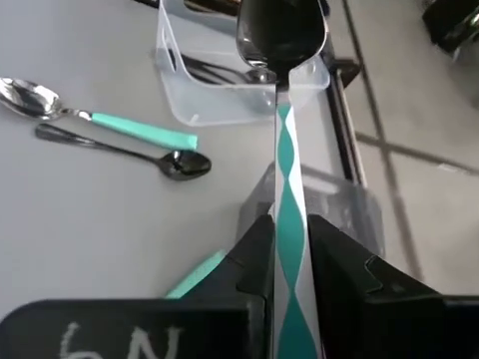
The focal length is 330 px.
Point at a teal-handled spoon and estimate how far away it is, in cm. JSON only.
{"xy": [26, 98], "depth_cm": 30.4}
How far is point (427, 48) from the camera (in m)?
2.94
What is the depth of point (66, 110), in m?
0.33
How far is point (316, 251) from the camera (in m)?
0.09
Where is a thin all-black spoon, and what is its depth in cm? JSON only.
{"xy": [184, 165], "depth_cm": 34.4}
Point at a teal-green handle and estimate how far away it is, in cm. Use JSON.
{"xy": [173, 140], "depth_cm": 35.4}
